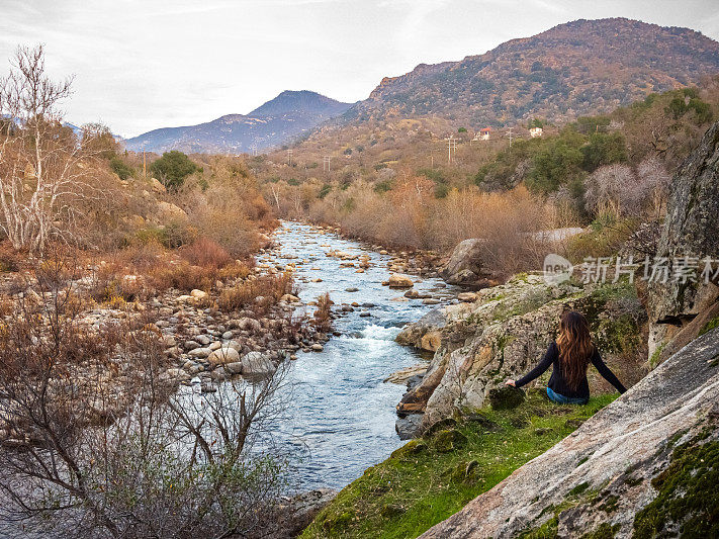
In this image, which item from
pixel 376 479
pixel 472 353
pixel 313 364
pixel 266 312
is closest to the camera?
pixel 376 479

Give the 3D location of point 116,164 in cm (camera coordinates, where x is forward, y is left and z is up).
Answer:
(3193, 1612, 699)

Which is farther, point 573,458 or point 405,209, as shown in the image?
point 405,209

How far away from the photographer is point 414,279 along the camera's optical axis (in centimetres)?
2295

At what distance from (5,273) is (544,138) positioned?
3319cm

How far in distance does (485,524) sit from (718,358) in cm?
168

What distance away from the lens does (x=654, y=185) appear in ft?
60.3

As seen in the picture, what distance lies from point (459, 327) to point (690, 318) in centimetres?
470

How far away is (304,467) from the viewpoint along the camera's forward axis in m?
7.91

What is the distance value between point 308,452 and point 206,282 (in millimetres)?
12031

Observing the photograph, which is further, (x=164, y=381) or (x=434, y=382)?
(x=434, y=382)

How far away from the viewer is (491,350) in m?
7.74

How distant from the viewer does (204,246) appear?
23072 mm

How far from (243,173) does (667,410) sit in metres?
55.4

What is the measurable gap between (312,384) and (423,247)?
69.8ft

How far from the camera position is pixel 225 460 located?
5.75m

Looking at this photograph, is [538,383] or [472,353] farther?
[472,353]

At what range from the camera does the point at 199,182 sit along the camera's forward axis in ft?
126

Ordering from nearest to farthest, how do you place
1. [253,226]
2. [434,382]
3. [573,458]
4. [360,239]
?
[573,458] → [434,382] → [253,226] → [360,239]

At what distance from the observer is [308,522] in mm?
5786

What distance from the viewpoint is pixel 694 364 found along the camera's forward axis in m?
2.89

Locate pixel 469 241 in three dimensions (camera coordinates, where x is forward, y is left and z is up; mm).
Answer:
(23288, -5374, 1381)

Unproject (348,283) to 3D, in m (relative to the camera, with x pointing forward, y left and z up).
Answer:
(22.04, 0.51, -0.65)
